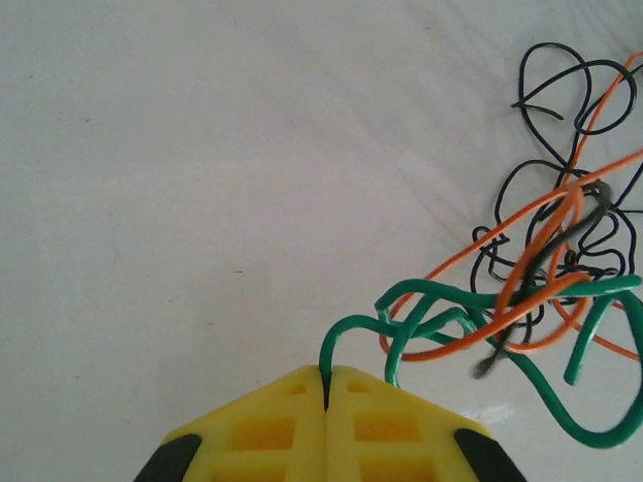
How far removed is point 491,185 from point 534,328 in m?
0.07

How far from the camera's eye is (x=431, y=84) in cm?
18.2

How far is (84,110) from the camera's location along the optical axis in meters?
0.15

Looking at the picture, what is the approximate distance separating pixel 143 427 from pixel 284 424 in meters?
0.09

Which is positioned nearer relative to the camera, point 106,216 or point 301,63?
point 106,216

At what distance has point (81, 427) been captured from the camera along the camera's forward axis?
13.6 centimetres

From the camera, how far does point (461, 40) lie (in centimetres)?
18.8

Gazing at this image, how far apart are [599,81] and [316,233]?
0.17 metres

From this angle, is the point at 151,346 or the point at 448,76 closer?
the point at 151,346

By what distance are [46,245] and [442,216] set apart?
0.15 metres

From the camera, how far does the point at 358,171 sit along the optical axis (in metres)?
0.17

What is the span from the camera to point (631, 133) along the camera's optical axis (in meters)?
0.20

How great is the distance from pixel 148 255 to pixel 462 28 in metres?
0.17

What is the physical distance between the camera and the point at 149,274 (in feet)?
0.48

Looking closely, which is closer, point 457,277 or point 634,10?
point 457,277

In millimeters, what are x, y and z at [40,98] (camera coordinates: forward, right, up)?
(145, -102, 52)

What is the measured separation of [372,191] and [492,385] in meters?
0.10

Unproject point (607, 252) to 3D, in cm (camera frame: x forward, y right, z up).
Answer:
(19.1, 13.6, -0.5)

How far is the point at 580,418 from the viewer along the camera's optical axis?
0.18m

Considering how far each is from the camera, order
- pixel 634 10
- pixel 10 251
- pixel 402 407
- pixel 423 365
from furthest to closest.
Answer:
pixel 634 10
pixel 423 365
pixel 10 251
pixel 402 407

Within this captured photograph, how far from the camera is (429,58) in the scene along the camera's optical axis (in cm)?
18.3

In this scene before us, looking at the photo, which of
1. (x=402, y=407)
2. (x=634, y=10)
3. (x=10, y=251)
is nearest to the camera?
(x=402, y=407)

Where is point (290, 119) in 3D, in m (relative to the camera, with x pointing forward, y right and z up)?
(0.165, -0.013, 0.050)
